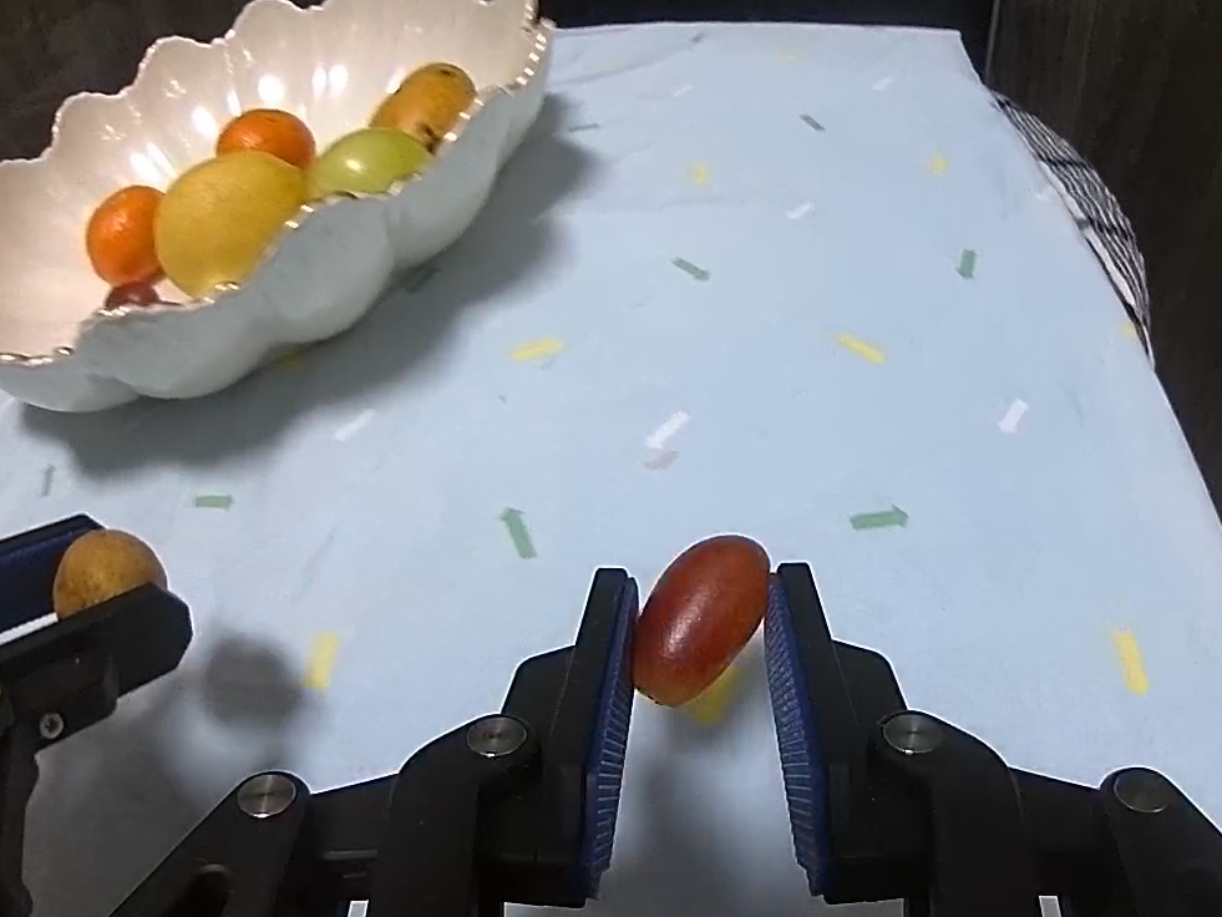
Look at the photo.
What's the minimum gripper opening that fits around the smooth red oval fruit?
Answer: 0.017 metres
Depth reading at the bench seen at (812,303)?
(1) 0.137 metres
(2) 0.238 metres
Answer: 2
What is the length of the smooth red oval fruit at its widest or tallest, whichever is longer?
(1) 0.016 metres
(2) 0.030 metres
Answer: 2
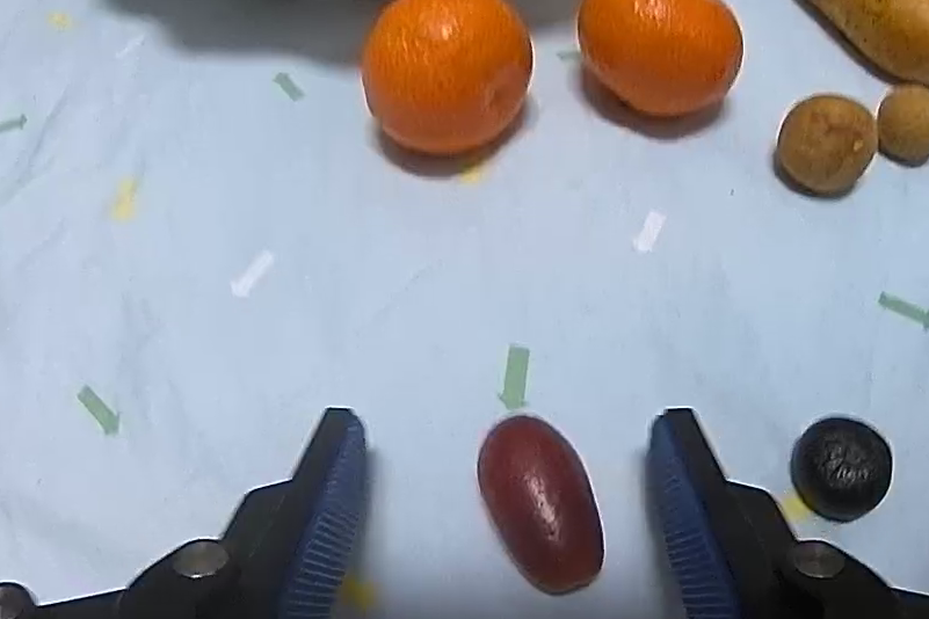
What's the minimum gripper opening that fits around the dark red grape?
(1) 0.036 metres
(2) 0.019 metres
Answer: 2
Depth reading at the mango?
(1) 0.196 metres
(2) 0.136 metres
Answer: 1
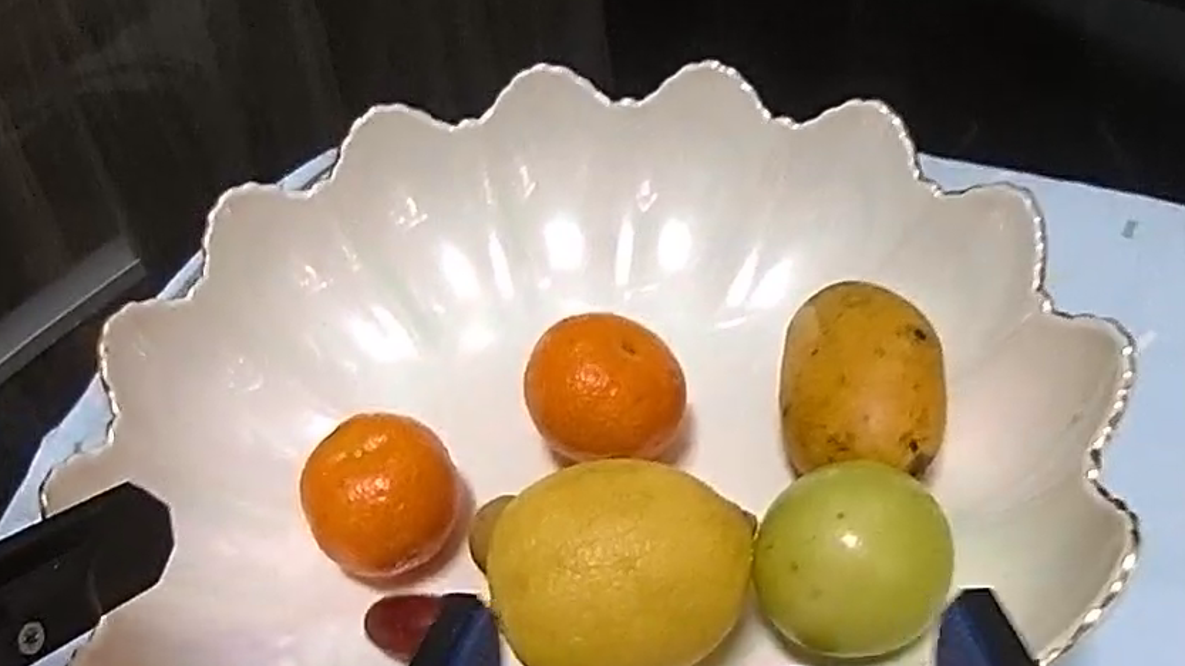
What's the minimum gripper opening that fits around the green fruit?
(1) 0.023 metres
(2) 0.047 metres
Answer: 2
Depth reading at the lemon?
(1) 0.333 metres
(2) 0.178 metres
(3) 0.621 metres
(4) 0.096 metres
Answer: 2
